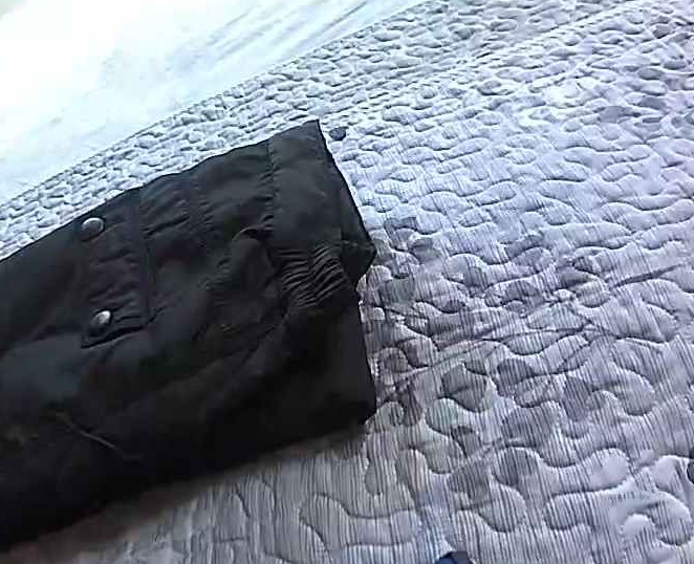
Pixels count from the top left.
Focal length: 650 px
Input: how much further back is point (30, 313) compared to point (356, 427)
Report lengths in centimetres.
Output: 6.1
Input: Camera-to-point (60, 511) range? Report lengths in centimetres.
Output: 32.0
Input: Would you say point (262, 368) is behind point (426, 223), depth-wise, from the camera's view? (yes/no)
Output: no
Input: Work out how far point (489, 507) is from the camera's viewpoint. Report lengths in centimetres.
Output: 28.2
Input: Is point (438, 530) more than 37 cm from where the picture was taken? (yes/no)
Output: no
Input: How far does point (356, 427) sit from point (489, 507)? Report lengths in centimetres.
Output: 8.8
